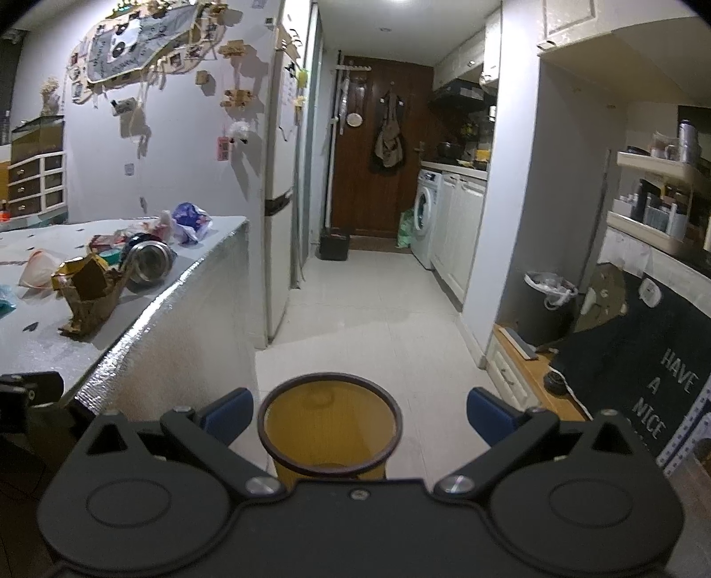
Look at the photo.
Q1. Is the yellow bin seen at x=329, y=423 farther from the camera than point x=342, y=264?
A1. Nope

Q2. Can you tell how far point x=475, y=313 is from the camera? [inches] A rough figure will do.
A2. Estimated at 68 inches.

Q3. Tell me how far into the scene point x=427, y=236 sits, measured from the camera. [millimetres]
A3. 2752 millimetres.

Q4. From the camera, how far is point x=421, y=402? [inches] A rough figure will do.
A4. Depth: 53 inches.

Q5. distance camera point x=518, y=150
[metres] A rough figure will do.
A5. Roughly 1.23 metres from the viewpoint.

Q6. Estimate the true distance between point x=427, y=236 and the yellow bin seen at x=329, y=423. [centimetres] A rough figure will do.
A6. Close to 233 centimetres.

